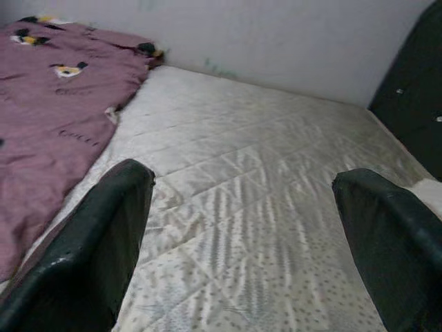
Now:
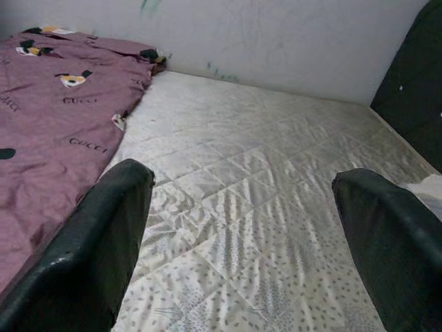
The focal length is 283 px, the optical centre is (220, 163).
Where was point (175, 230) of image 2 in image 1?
[162, 227]
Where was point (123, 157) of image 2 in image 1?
[115, 151]
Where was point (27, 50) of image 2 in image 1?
[22, 39]
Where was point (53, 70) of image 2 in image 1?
[48, 61]
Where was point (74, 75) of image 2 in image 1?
[69, 66]
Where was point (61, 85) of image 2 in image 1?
[54, 76]
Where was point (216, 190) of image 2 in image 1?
[207, 187]
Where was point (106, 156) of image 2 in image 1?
[96, 150]
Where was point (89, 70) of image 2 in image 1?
[84, 62]
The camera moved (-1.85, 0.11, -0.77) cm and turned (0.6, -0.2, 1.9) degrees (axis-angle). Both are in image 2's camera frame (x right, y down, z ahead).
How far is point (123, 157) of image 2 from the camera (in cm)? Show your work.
Same point in image 1: (115, 151)
Lens distortion: small
Corrected for the turn = (115, 151) rotated by (-0.6, 0.2, -1.9) degrees = (116, 157)
Disparity in x = 116 - 123 = -7 px, too small to triangulate
Depth by eye ≈ 76.0 cm
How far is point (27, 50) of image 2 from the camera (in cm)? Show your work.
Same point in image 1: (22, 39)
Lens distortion: small
Corrected for the turn = (22, 39) rotated by (-0.6, 0.2, -1.9) degrees = (20, 49)
Disparity in x = 20 - 27 = -7 px, too small to triangulate
Depth by eye ≈ 111.1 cm
